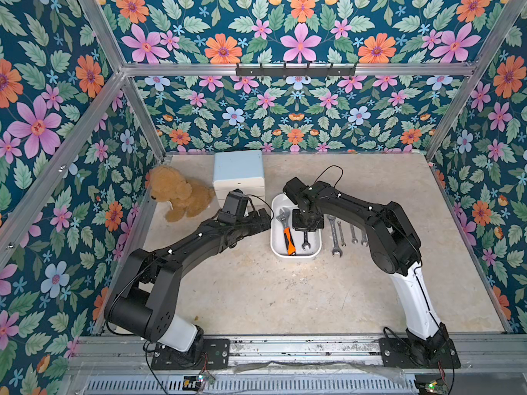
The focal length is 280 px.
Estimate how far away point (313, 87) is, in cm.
102.9
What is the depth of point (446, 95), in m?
1.050
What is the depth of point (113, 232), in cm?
94.5
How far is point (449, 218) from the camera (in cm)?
103.1
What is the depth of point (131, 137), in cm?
105.9
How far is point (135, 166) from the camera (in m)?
1.089
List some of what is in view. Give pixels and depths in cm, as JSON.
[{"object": "brown teddy bear", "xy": [185, 196], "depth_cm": 92.1}, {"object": "aluminium front rail", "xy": [88, 364], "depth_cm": 74.0}, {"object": "black hook rail", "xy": [262, 72], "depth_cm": 93.7}]
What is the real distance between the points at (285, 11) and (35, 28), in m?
0.624
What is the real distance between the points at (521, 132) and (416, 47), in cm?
39.8
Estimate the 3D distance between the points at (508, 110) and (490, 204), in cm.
30.1
